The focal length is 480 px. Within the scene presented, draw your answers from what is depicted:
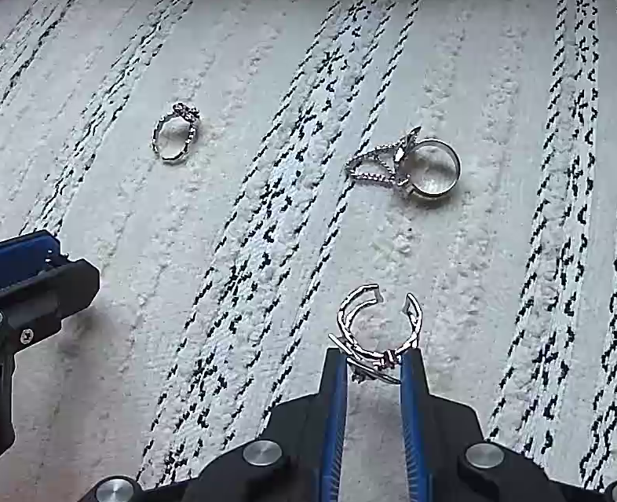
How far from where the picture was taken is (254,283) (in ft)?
0.54

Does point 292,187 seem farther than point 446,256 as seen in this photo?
Yes

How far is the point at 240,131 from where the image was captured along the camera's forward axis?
18.9 cm

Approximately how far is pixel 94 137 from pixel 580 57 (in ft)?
0.73

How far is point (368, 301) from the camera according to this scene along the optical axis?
152 mm

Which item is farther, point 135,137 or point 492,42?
point 135,137

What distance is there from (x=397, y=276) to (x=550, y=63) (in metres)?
0.11

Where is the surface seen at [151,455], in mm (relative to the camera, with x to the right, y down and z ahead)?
(-55, 69, 149)

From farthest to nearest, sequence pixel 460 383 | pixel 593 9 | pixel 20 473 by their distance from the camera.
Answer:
1. pixel 593 9
2. pixel 20 473
3. pixel 460 383

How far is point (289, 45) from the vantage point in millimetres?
202

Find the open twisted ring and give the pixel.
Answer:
(378, 327)

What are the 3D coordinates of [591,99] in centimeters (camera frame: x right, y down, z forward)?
(11.1, -6.0, 16.1)

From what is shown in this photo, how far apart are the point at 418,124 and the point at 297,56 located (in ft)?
0.21

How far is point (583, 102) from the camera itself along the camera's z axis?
0.528 ft

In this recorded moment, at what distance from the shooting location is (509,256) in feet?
0.48

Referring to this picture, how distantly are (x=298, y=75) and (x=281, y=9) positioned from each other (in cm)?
4.8

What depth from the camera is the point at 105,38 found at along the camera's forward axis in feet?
0.79

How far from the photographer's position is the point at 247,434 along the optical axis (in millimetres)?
145
